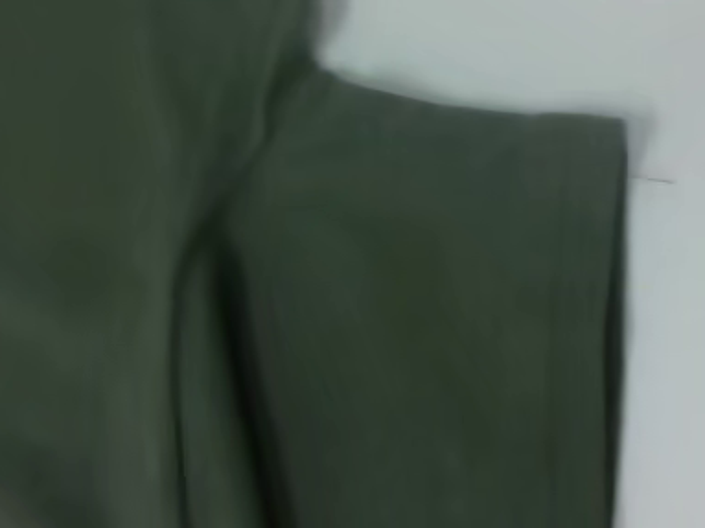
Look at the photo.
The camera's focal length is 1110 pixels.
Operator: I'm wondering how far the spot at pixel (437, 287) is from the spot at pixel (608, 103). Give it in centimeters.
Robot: Approximately 6.5cm.
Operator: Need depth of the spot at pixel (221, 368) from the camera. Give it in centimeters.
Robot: Approximately 30.9cm.
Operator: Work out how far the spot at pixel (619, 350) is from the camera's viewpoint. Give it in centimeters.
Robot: Approximately 27.9cm.
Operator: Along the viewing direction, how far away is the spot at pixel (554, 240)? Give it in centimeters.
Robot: Approximately 28.7cm.
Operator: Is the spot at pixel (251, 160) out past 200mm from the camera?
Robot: Yep.
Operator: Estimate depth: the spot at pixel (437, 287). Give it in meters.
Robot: Approximately 0.298m.
